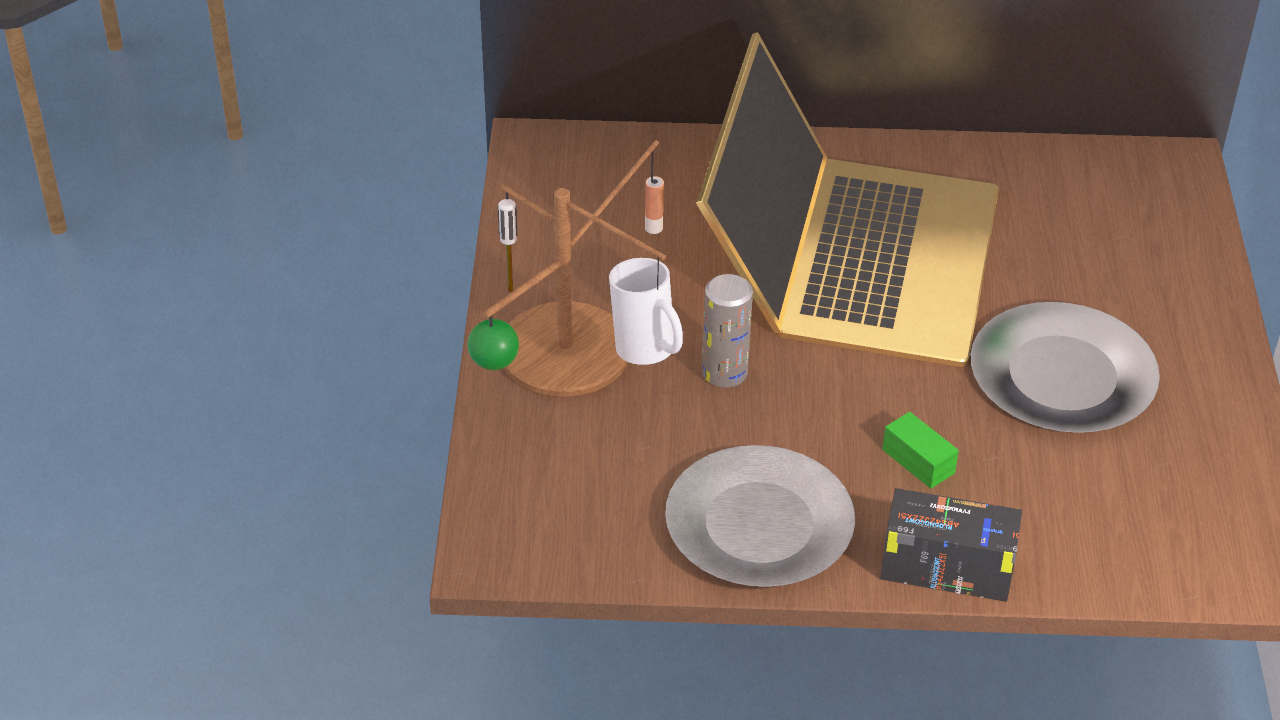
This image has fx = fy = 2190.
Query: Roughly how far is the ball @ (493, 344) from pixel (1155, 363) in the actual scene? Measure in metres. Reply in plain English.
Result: The ball @ (493, 344) and pixel (1155, 363) are 0.77 metres apart.
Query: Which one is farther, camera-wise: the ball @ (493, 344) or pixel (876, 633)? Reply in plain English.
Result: Of the two, the ball @ (493, 344) and pixel (876, 633), the farther is pixel (876, 633).
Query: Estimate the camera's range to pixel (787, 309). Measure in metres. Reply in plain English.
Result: The camera sees pixel (787, 309) at a depth of 2.59 metres.
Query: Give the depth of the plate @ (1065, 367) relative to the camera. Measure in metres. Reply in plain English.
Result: The plate @ (1065, 367) sits 2.53 metres from the camera.
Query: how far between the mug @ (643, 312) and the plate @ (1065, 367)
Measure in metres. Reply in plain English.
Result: A string stretched from the mug @ (643, 312) to the plate @ (1065, 367) would measure 0.52 metres.
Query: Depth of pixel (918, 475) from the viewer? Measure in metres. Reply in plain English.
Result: The picture puts pixel (918, 475) at a depth of 2.41 metres.
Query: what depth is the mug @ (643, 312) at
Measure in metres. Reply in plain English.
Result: The camera is separated from the mug @ (643, 312) by 2.37 metres.
